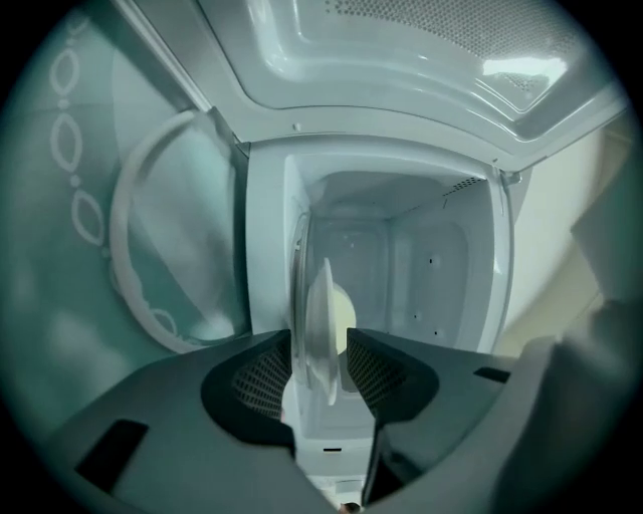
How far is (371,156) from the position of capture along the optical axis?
0.093m

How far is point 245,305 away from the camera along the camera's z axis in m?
0.127

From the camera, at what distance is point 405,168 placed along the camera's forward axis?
103mm

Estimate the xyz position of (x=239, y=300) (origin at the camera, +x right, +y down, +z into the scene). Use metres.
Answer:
(-0.070, 0.036, 0.119)

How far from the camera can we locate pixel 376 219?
332 millimetres

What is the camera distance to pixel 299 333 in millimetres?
112

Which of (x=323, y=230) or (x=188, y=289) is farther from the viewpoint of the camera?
(x=323, y=230)

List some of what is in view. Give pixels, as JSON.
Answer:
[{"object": "plate", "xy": [324, 316]}]

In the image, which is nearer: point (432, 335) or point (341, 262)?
point (432, 335)

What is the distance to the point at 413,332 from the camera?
0.241 metres

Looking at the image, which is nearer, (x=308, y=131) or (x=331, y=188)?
(x=308, y=131)

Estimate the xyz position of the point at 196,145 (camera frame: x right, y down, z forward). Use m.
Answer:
(-0.072, -0.066, 0.061)

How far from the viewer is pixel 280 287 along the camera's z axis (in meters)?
0.101

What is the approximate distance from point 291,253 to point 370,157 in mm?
91

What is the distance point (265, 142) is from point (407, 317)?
348 millimetres

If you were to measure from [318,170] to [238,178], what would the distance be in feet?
0.222

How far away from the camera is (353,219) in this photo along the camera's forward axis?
33.8 cm

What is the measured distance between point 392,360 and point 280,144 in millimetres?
142
